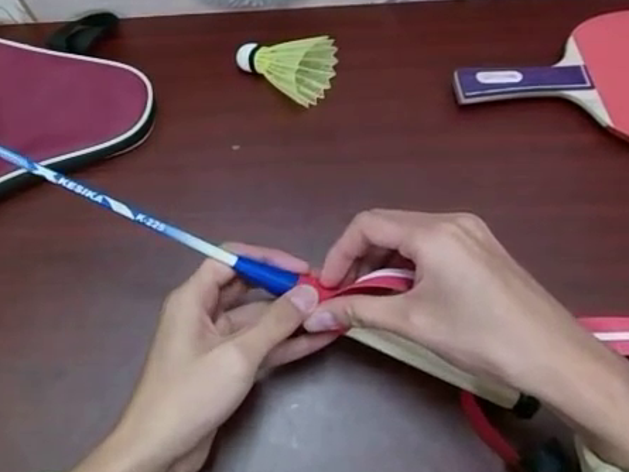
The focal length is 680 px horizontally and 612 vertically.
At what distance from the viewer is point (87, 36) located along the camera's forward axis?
56.3 centimetres

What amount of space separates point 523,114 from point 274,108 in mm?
201

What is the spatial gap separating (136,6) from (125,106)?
127mm

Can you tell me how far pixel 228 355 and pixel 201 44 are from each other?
0.357 metres

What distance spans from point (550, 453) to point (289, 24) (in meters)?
0.424

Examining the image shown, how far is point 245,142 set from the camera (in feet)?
1.817

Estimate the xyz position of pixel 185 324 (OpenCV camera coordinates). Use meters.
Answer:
(-0.069, 0.052, 0.367)

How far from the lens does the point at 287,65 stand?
53.5 cm

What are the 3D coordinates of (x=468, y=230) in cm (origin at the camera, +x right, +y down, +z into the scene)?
(7.5, -0.4, 35.8)

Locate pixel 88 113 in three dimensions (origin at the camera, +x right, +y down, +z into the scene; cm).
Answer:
(-18.4, -10.9, 52.9)

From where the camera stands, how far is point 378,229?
371 millimetres

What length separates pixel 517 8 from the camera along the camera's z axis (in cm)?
62.3

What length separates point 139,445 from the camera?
341 mm

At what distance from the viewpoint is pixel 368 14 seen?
2.027 ft

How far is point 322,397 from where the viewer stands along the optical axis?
47.3 cm

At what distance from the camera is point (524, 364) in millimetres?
347
